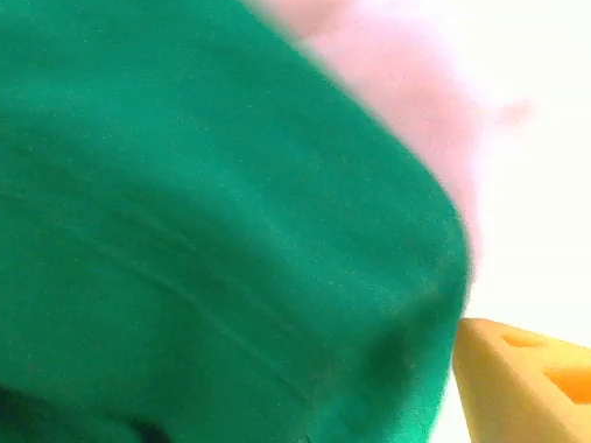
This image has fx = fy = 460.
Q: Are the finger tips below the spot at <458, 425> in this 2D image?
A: No.
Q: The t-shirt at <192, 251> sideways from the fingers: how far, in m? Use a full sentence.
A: Laterally, the t-shirt at <192, 251> lies away from the gripper tips by 0.023 metres left.
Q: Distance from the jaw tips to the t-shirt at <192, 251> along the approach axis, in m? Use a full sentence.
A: Along the gripper's pointing direction, the t-shirt at <192, 251> lies ahead of the fingertips by 0.005 metres.
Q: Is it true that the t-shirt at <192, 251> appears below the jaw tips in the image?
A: No.
